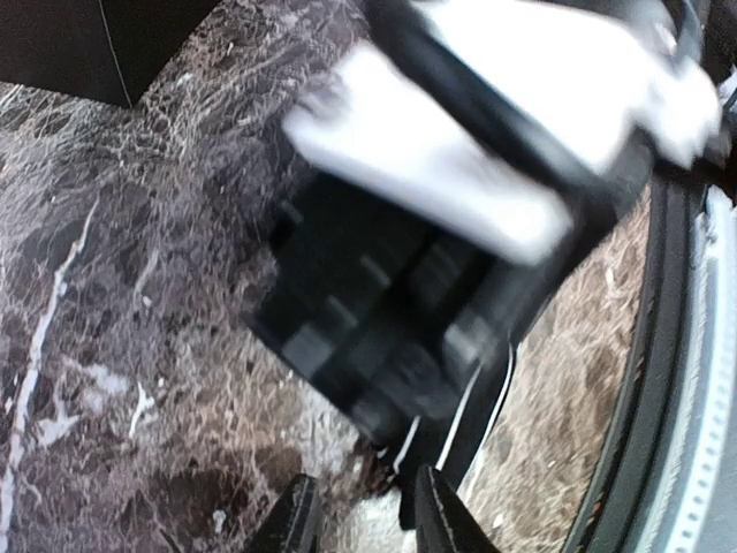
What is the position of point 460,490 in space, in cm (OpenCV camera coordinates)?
(3.8, 8.0, 13.1)

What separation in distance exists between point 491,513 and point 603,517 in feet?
0.229

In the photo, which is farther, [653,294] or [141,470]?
[653,294]

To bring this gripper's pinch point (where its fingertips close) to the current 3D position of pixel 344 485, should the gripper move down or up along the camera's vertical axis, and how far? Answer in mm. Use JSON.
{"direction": "down", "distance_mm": 19}

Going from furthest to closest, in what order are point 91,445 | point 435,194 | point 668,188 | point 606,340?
point 668,188
point 606,340
point 91,445
point 435,194

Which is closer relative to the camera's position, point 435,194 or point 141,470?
point 435,194

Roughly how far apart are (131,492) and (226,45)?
0.198 meters

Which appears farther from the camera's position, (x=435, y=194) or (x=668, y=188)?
(x=668, y=188)

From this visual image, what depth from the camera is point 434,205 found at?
0.039 meters

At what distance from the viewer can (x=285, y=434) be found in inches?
4.89

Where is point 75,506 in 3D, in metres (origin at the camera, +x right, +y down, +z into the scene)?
(-0.099, 0.079, 0.097)

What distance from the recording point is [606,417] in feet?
0.512

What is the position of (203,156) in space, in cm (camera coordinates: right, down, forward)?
(-6.3, -4.9, 14.6)

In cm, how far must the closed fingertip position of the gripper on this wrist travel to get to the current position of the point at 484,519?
7.4

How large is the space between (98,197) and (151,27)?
0.248ft

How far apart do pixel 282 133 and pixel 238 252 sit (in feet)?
0.186

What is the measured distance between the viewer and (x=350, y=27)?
7.44 inches

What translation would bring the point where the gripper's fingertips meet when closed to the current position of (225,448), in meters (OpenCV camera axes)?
(-0.046, 0.005, 0.027)

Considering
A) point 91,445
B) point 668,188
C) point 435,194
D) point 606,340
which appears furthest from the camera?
point 668,188

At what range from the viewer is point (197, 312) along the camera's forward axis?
12.9cm

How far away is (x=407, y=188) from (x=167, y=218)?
0.123 m

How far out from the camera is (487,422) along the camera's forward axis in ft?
0.395

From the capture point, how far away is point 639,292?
0.185 m

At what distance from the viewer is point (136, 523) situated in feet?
0.333

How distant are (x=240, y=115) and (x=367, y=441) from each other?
140mm

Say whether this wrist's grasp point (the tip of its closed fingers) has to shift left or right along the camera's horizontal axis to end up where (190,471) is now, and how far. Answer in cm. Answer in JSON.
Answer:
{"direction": "left", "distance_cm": 5.8}

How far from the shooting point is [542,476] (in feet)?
0.461
